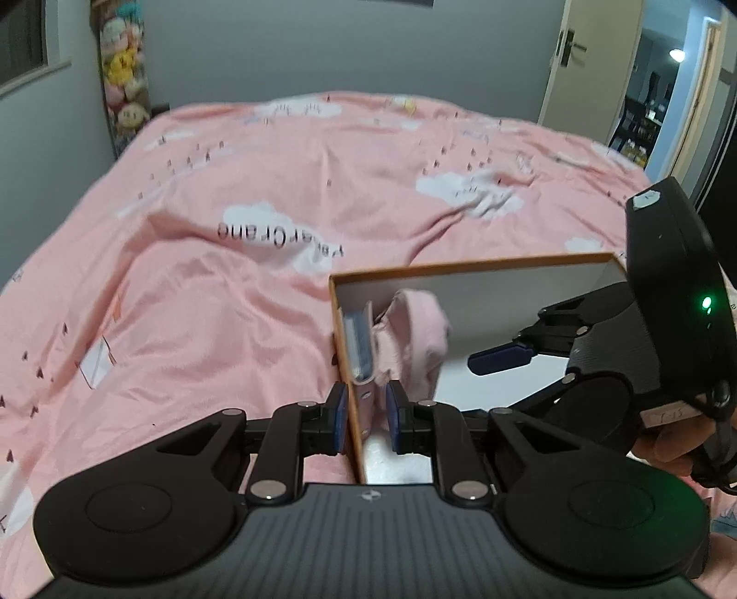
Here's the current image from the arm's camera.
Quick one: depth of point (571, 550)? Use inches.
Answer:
Point (571, 550) sits about 1.4 inches away.
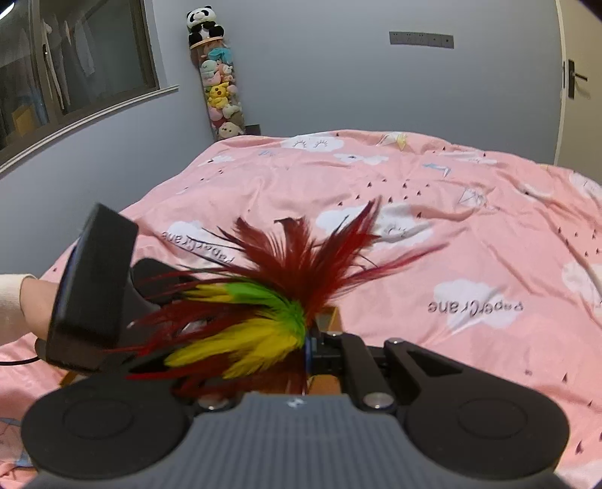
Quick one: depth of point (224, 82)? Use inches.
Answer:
Point (224, 82) sits about 70.2 inches away.
